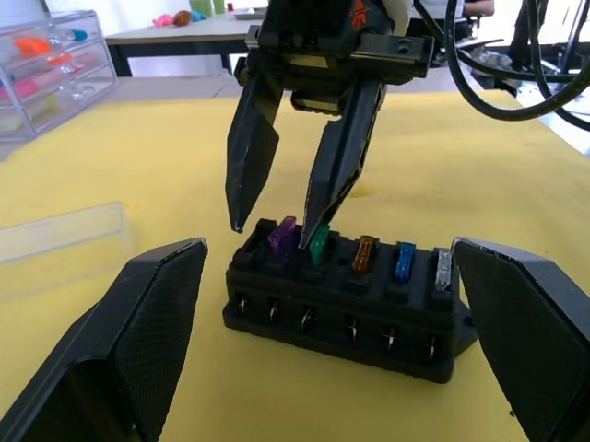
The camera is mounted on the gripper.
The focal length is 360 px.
Splitting the image down the middle and listing items per half, on which half's list, left or right, does the blue fuse at pixel (407, 249) appear?
[1] left [2] right
Answer:
[2] right
Seen by the camera, which item is not farther left, the purple fuse at pixel (281, 239) or the blue fuse at pixel (407, 249)?
[1] the purple fuse [2] the blue fuse
Answer:
[2] the blue fuse
